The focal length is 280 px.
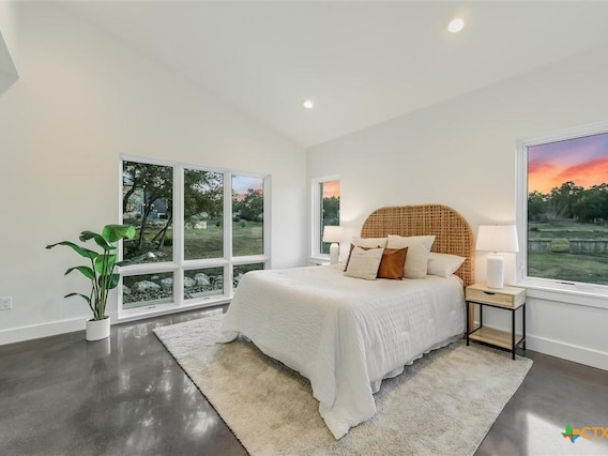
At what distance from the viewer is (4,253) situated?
116 inches

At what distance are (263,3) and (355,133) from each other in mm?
2274

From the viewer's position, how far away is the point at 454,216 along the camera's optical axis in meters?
3.24

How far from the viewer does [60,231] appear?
3.22 m

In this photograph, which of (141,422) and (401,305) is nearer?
(141,422)

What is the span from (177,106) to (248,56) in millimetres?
1331

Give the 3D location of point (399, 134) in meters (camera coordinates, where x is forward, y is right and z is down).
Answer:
(3.86, 1.35, -1.31)

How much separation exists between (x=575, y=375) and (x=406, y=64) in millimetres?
3232

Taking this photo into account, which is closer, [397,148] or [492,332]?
[492,332]

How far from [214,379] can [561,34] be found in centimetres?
403

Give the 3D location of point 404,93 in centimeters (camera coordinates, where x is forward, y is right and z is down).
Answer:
(338, 124, -165)

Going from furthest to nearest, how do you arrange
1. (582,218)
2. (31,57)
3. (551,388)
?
(31,57)
(582,218)
(551,388)

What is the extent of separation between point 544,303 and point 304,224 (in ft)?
12.3

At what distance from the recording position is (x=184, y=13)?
2.98 m

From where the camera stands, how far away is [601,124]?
235 cm

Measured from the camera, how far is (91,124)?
3.38 metres

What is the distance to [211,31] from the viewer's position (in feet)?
10.3

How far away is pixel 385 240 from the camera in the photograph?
338 centimetres

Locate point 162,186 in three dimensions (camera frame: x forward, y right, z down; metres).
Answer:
(4.04, -2.03, -0.59)

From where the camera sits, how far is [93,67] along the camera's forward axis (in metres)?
3.39

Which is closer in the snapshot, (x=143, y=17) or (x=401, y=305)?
(x=401, y=305)

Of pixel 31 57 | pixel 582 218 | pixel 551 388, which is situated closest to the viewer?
pixel 551 388

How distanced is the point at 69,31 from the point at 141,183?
5.94 feet
